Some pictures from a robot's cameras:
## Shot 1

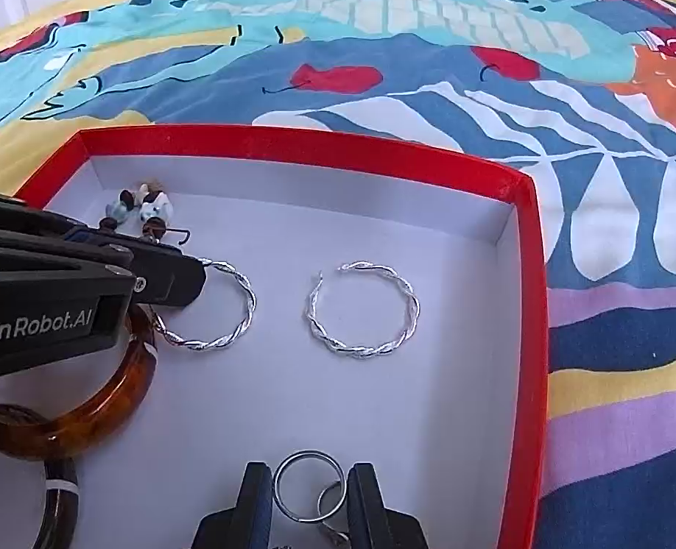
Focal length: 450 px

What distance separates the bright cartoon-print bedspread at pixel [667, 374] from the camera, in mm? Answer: 126
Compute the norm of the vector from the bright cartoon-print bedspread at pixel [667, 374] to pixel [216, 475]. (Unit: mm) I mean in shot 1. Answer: 155
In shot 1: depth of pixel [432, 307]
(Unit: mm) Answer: 157
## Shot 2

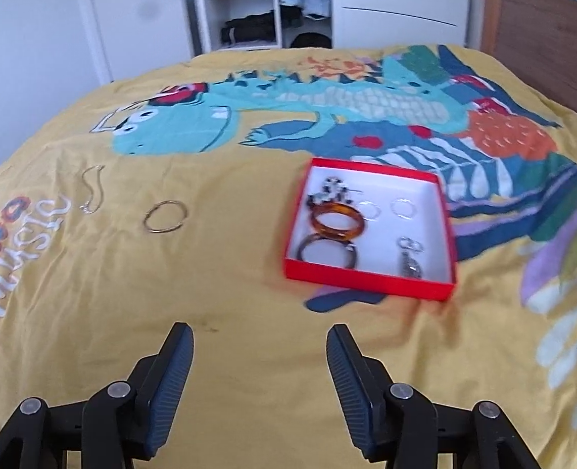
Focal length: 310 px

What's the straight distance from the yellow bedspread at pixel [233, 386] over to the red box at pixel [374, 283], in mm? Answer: 186
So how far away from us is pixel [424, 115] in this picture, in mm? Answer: 674
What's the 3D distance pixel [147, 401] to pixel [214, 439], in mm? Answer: 222
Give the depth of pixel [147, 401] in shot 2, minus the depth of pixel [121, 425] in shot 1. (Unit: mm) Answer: -63
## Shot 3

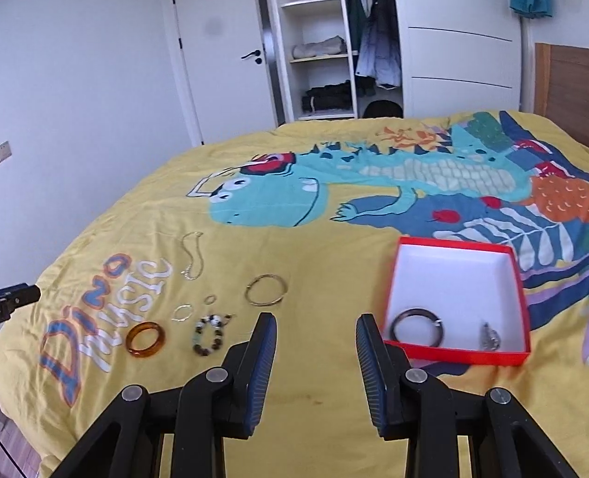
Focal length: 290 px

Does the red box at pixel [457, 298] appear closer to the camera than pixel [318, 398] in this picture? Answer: No.
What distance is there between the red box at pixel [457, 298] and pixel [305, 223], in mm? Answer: 345
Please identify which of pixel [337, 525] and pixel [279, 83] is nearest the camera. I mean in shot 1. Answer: pixel [337, 525]
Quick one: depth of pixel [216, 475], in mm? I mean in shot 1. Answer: 120
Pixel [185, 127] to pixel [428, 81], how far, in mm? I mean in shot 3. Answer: 2061
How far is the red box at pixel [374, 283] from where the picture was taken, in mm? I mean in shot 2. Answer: 336
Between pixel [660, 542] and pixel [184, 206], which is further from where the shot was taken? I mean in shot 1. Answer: pixel [184, 206]
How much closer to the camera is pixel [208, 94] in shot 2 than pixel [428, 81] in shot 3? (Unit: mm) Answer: 478
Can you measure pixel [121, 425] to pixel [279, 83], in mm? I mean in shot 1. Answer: 242
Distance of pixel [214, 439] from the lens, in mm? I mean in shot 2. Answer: 232
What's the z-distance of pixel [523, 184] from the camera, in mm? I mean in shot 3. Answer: 571
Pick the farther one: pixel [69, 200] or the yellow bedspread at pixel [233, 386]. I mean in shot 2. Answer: pixel [69, 200]
